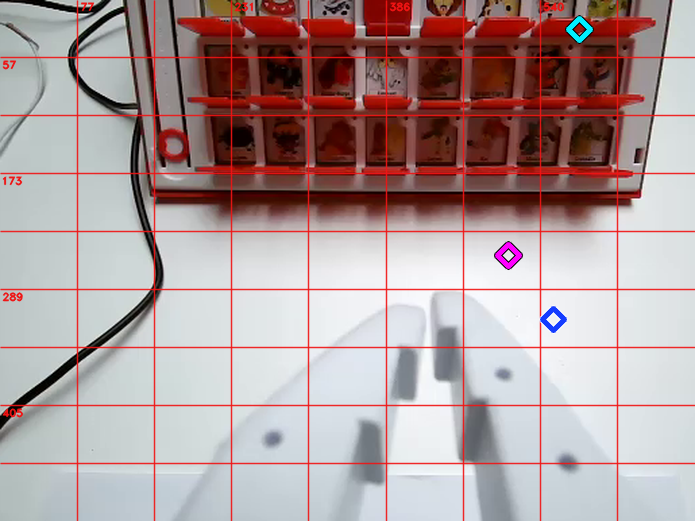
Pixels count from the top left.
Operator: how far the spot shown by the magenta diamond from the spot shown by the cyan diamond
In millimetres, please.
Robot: 128 millimetres
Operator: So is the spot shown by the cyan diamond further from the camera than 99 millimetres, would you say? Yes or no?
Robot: yes
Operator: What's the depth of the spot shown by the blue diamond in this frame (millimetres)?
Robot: 251 millimetres
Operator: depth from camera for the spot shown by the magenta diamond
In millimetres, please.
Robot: 273 millimetres
